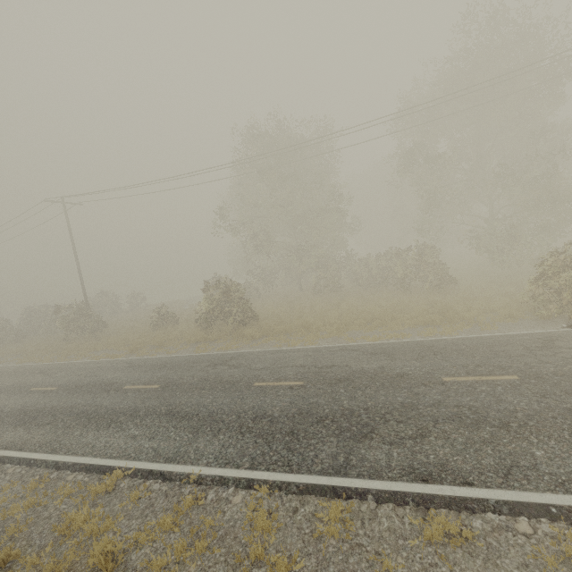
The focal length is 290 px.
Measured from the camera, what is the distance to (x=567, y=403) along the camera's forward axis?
6219 mm

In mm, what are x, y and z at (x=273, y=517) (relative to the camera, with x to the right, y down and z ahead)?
(-226, 4023, 4980)

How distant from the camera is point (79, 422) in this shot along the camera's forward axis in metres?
9.46

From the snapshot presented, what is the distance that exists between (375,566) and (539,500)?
2731 millimetres

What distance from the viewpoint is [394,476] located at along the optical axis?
5273 millimetres

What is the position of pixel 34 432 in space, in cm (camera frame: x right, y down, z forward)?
(-826, 480, 939)

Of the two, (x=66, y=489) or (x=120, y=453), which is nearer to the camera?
(x=66, y=489)

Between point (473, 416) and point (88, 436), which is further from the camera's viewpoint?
point (88, 436)

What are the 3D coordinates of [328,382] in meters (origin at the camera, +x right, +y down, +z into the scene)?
(1.34, 3.04, 9.05)

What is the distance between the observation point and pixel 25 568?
4.96 metres

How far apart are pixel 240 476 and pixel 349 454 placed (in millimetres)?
2326

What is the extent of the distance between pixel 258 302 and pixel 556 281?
20.0 metres

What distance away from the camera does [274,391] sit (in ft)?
29.9

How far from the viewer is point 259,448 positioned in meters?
6.66

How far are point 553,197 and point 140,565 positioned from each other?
2458cm

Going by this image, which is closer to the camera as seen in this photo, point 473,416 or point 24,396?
point 473,416

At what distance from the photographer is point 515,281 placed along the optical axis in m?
16.6

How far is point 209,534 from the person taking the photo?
499 cm

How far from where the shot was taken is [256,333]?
1595 cm

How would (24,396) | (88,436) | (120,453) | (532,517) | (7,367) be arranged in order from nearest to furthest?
(532,517), (120,453), (88,436), (24,396), (7,367)

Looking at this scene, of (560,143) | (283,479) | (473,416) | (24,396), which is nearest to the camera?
(283,479)

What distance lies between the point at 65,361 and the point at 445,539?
22120 millimetres

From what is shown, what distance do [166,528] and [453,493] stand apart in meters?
5.08
